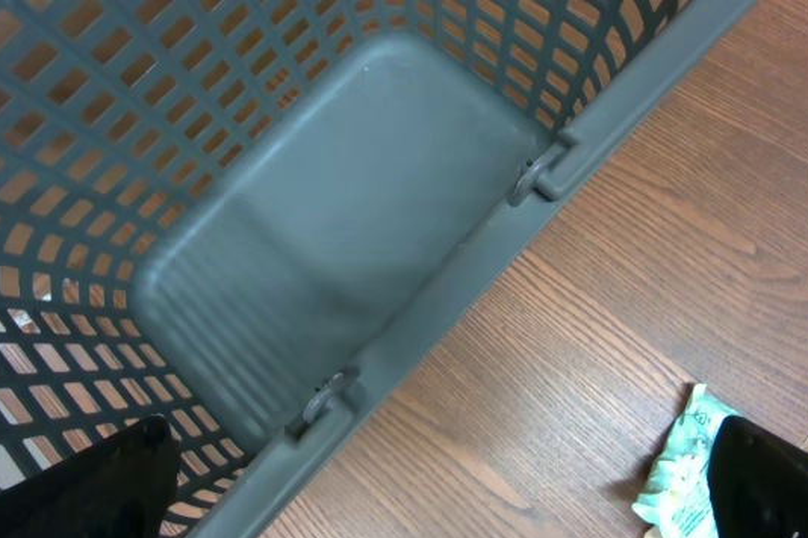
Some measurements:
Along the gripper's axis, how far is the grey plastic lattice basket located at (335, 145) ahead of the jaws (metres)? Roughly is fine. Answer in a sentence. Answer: Along the tool axis, the grey plastic lattice basket located at (335, 145) sits beyond the tool tip by 0.38m.
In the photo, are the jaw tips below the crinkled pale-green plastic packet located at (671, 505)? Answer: No.
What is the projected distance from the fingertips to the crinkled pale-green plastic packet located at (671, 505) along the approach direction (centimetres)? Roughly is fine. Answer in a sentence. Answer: The axial distance from the jaws to the crinkled pale-green plastic packet located at (671, 505) is 17cm.
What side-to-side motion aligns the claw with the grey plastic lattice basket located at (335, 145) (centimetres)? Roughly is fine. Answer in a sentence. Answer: The lateral move that lines the hand up with the grey plastic lattice basket located at (335, 145) is 8cm to the left.
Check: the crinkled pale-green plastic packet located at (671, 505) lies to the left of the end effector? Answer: no
